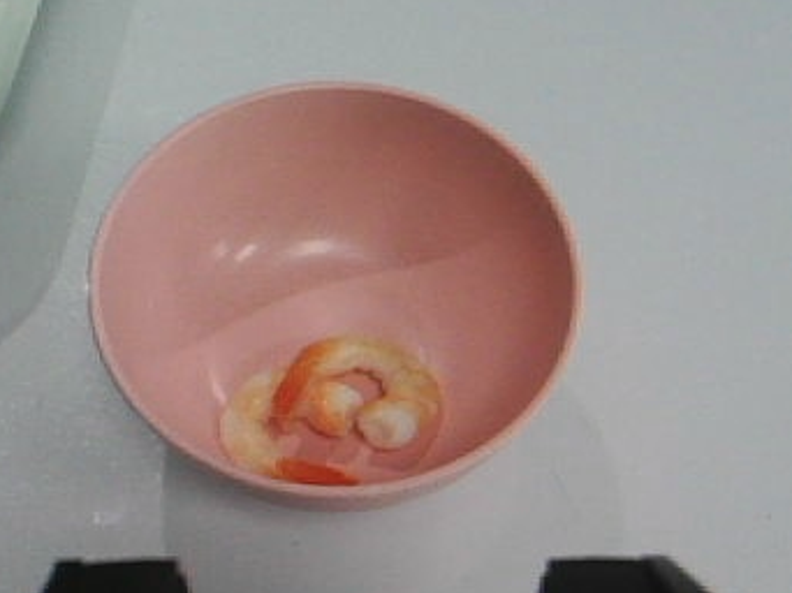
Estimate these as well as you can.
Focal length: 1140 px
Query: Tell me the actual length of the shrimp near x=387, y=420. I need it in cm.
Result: At its longest, the shrimp near x=387, y=420 measures roughly 4.7 centimeters.
